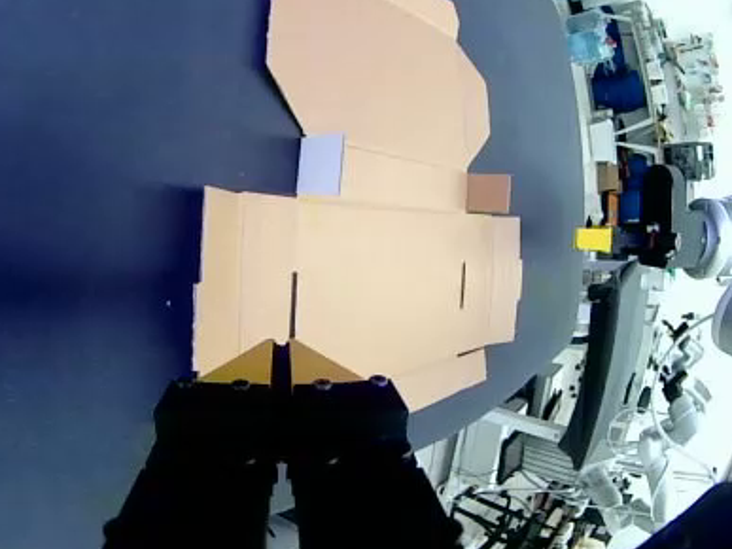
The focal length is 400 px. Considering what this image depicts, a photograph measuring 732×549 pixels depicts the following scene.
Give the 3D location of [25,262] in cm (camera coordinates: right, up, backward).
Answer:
(-15.7, -0.2, -13.8)

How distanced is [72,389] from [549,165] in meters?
0.60

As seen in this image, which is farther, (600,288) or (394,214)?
(600,288)

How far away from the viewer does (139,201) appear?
0.574 ft

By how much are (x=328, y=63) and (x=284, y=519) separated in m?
1.15

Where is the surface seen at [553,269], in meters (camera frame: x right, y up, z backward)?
(0.289, -0.005, -0.568)

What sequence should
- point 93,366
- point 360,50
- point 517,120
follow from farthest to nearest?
point 517,120 > point 360,50 > point 93,366

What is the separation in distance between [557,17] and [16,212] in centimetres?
88.9

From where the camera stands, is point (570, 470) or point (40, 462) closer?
point (40, 462)

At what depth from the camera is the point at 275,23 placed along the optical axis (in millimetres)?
210

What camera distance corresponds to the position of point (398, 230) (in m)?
0.31

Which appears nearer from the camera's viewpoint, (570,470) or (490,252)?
(490,252)

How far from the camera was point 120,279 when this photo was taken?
17.3 centimetres

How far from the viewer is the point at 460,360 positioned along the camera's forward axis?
39.1 cm

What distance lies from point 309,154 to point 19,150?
16.6 cm

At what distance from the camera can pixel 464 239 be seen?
14.67 inches

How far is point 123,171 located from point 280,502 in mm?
256

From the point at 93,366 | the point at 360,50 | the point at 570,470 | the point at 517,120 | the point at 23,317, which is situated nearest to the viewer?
the point at 23,317

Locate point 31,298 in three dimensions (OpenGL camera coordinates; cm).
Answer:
(-15.6, -2.0, -14.2)

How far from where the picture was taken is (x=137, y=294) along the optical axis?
0.18m

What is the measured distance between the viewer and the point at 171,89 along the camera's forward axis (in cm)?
17.6

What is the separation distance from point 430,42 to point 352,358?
0.28m

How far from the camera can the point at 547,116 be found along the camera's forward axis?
0.53 metres
